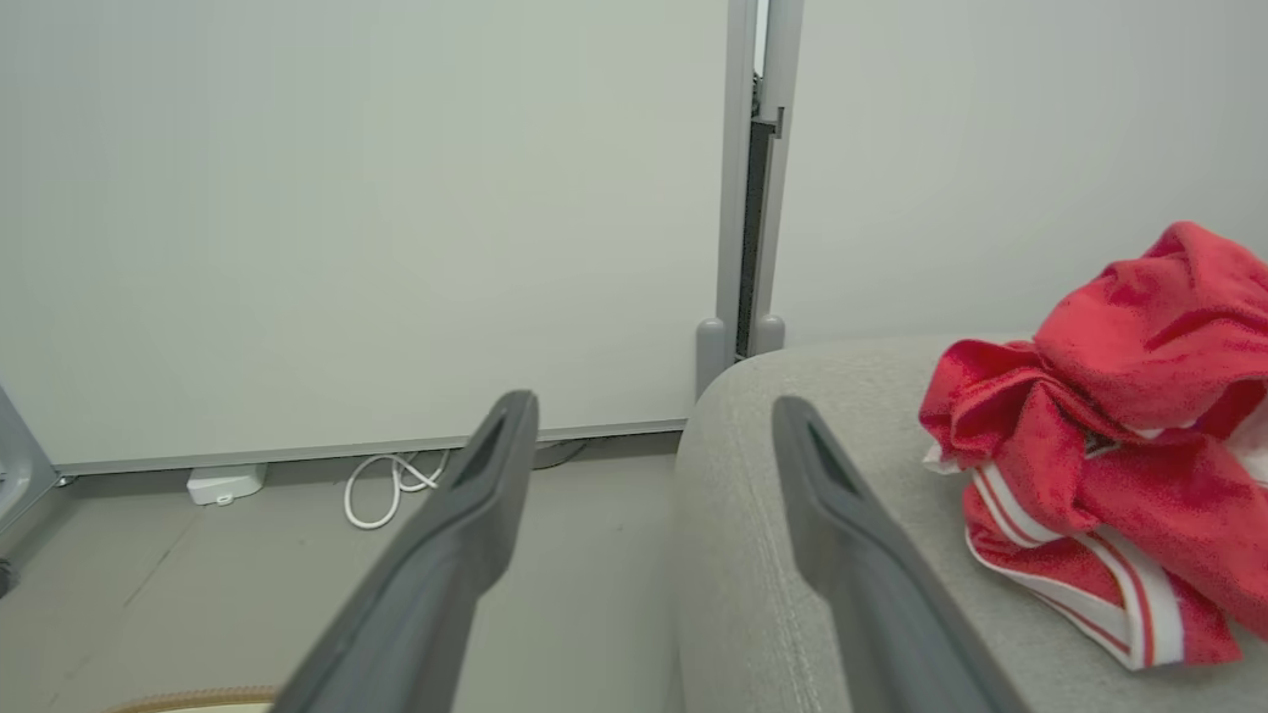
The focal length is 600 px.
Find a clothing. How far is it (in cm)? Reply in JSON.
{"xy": [1151, 494], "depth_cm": 22.0}
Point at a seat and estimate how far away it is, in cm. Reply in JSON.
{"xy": [760, 629], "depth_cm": 30.4}
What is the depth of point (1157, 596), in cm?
22.2
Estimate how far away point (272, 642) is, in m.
0.658
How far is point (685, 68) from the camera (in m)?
0.630
